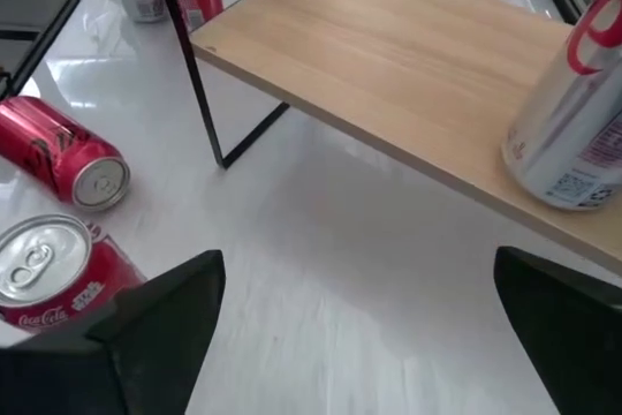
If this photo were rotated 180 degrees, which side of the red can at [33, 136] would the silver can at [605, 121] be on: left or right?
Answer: left
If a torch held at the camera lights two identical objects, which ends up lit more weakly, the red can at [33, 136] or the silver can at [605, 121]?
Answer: the red can
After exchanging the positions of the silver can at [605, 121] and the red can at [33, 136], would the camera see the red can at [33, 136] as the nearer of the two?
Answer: yes
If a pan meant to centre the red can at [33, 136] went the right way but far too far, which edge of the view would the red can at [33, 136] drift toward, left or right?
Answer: right
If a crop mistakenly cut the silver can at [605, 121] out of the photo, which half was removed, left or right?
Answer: right
